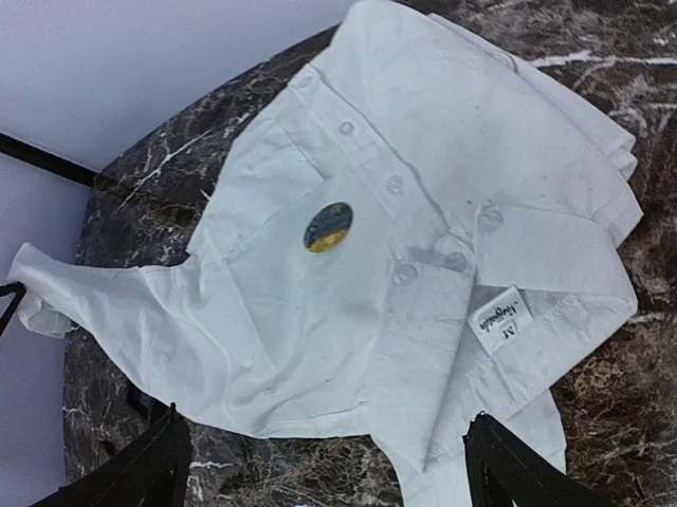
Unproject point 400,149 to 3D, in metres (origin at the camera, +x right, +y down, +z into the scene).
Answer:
(0.048, -0.071, 0.234)

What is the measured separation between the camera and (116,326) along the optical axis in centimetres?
31.7

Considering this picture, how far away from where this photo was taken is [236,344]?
0.28 metres

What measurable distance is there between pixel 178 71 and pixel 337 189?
1.123 ft

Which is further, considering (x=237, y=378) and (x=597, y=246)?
(x=237, y=378)

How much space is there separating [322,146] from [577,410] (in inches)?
10.28

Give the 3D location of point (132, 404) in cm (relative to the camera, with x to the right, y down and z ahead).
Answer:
(-23.6, 18.0, 36.7)

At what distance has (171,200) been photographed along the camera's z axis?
1.454 ft

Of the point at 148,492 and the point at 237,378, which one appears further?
the point at 237,378

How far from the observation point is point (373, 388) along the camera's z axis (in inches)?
7.45

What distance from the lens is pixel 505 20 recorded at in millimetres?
242

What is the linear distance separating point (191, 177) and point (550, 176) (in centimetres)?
39.3

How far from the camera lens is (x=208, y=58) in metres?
0.41

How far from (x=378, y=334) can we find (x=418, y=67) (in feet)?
0.64

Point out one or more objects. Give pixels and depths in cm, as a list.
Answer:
- shirt (423, 158): 21.9 cm

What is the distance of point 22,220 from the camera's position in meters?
0.57

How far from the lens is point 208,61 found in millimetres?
416
